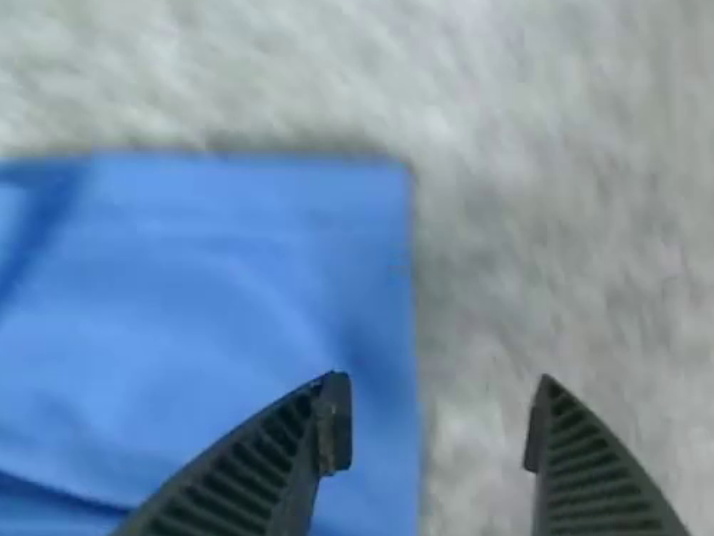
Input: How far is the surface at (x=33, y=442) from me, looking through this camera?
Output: 14.9 cm
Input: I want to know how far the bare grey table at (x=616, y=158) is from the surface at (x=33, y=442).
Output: 14.9 cm
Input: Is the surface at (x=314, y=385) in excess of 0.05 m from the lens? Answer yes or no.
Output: yes
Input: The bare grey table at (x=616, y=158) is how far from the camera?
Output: 14.9 cm
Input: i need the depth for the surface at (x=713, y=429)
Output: 16.1 cm
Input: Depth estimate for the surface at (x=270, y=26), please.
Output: 14.1 cm
